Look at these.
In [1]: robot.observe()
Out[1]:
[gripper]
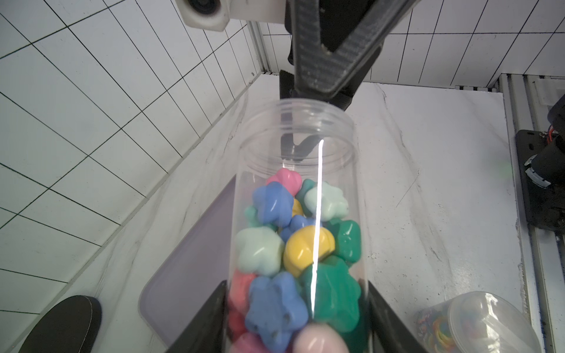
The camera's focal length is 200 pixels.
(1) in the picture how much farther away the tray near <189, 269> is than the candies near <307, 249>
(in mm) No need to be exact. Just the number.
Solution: 281
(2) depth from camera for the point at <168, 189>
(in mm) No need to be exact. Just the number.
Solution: 471
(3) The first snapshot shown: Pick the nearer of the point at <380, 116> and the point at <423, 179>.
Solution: point at <423, 179>
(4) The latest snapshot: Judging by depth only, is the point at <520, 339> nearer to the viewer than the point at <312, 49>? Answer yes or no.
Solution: no
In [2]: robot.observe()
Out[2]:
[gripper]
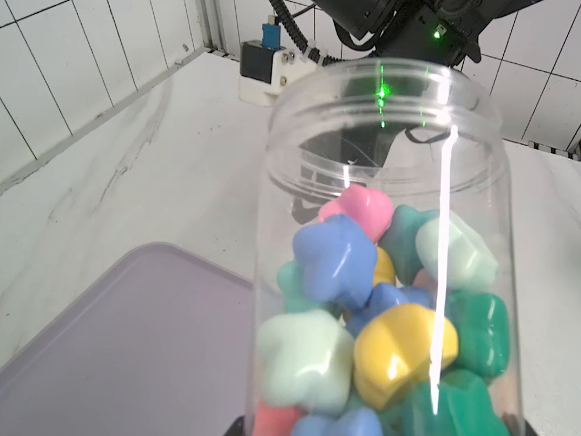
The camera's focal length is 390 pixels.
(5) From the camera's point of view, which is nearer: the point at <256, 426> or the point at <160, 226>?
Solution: point at <256, 426>
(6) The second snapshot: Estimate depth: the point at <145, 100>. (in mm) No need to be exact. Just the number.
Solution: 654
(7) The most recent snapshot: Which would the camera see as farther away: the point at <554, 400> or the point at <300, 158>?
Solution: point at <554, 400>
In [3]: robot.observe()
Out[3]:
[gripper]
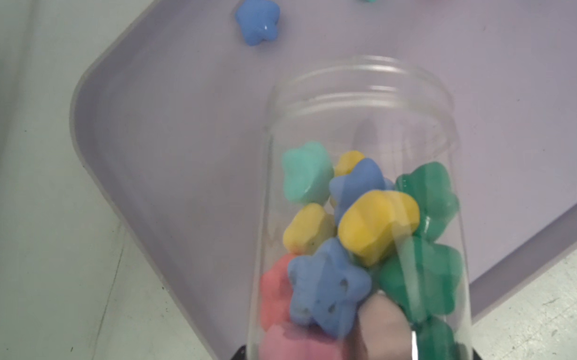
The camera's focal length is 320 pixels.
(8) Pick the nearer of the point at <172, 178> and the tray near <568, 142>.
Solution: tray near <568, 142>
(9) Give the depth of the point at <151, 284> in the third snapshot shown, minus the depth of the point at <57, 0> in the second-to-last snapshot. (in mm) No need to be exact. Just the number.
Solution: -356
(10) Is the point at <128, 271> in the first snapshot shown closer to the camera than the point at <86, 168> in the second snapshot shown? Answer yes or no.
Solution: yes
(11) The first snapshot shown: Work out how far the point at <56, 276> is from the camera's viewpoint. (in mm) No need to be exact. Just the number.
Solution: 383
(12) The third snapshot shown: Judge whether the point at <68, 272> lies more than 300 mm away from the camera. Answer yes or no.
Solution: no
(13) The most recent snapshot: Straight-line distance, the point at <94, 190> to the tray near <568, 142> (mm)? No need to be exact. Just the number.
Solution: 249
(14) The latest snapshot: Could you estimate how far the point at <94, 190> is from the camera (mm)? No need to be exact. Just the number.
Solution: 204
